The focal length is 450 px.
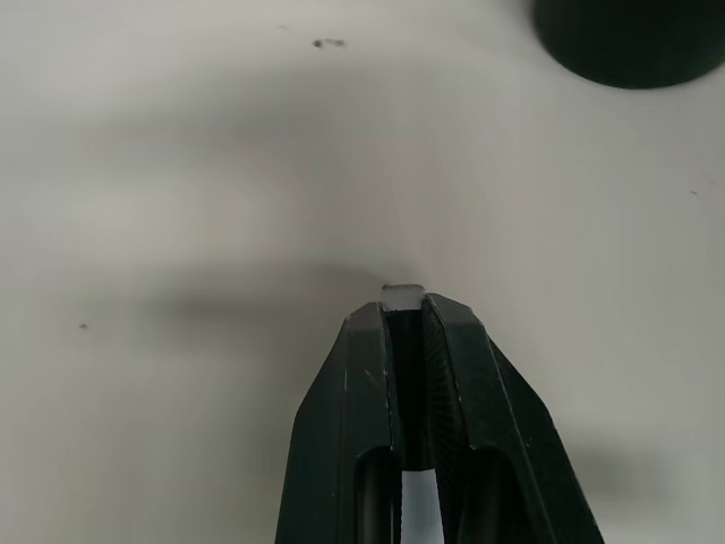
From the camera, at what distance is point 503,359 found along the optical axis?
0.072 meters

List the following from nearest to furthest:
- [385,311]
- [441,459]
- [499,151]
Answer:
[441,459]
[385,311]
[499,151]

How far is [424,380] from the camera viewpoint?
0.087 metres

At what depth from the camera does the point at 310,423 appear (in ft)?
0.211

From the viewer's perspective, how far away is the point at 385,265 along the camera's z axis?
0.113 metres

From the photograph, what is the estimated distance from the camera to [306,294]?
0.110m

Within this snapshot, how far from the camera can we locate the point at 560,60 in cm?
13.1

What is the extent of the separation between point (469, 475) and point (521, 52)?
12.3 centimetres

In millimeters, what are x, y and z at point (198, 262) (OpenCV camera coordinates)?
(-43, -3, 116)

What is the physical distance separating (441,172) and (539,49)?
0.053 meters

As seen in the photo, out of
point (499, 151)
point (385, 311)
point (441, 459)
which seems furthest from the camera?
point (499, 151)

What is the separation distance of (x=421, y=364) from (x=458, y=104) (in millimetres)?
79

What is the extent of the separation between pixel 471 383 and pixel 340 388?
0.020 metres

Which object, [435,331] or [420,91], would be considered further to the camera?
[420,91]

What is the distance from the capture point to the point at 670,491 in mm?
93

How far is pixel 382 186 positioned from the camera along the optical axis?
0.120m

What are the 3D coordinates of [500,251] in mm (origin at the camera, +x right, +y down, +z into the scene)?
(34, -6, 112)

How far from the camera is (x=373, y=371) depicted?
0.230ft

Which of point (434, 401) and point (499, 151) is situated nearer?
point (434, 401)

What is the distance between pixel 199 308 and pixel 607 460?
0.327 feet

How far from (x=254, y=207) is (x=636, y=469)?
109 mm

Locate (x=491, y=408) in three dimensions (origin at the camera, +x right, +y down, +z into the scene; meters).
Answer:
(0.018, 0.019, 0.064)

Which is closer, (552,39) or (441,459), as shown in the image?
(441,459)
